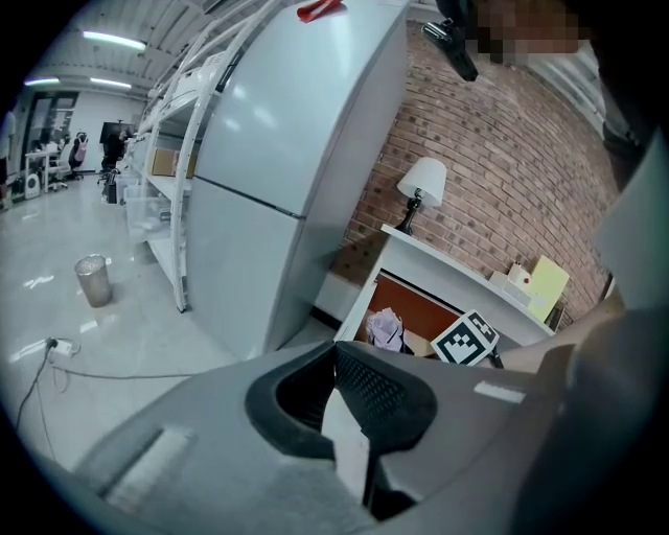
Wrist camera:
- farthest of pixel (240, 160) and pixel (374, 342): pixel (240, 160)
- range to pixel (308, 308) (millimetres): 923
- pixel (247, 158) camera range (millimetres): 332
- nearer the camera, pixel (375, 292) or pixel (364, 246): pixel (375, 292)
- range to pixel (366, 217) (millimetres): 870
- spatial distance pixel (308, 308) to pixel (364, 246) (millimetres): 500
